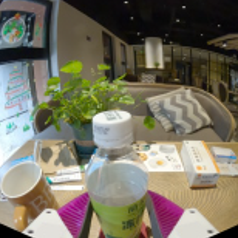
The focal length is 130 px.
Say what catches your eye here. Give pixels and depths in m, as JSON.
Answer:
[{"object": "round wooden table", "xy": [211, 199], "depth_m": 0.216}]

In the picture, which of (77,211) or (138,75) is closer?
(77,211)

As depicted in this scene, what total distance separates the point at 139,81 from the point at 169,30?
2.364m

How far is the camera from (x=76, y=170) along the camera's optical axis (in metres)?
0.350

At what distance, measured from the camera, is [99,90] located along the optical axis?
363mm

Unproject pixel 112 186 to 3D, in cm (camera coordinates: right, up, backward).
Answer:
(-0.5, -4.9, -9.1)

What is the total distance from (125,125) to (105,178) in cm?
4.1

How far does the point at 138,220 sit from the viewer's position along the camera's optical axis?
0.118 metres

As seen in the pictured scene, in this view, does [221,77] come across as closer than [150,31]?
No

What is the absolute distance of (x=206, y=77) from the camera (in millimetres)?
5065

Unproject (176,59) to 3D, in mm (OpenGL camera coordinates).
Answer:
(2536, 2771, -5239)

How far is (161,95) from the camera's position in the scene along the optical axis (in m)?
1.308

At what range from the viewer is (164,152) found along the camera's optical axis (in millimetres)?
425

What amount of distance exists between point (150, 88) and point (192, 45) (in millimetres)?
5141

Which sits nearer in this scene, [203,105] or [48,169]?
[48,169]

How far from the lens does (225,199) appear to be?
0.659 feet

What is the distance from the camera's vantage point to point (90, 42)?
8.214 feet

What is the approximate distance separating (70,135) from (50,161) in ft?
2.223
